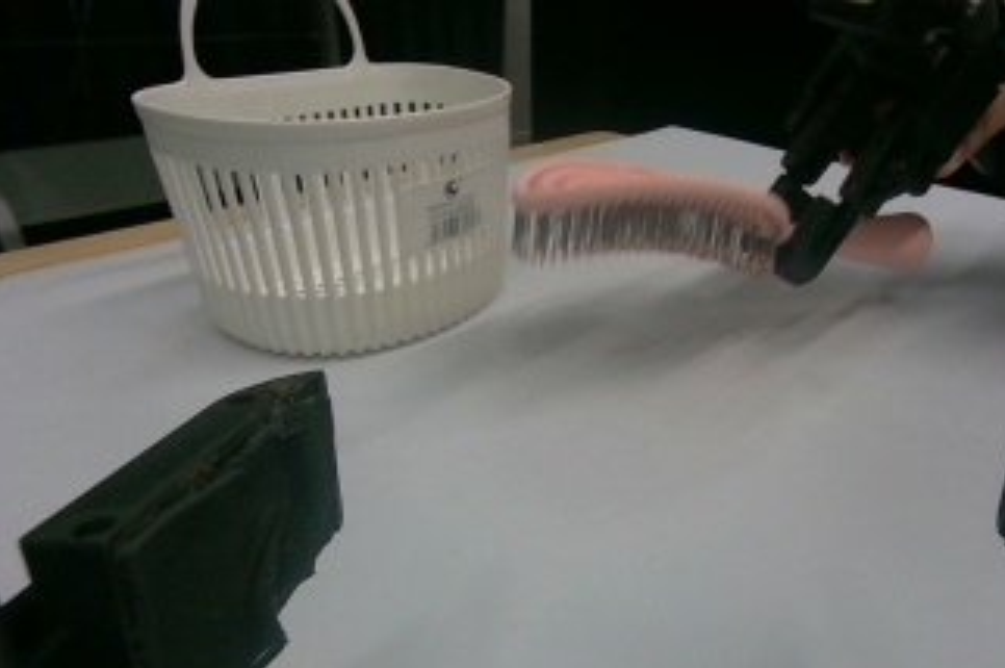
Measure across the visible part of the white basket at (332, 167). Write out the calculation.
Actual size ≈ 14.1 cm
Edges: (160, 177), (507, 177)
Size in the image = 507 - 160 = 347 px
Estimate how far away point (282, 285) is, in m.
0.280
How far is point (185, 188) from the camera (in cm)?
26.3
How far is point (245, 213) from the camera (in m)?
0.261
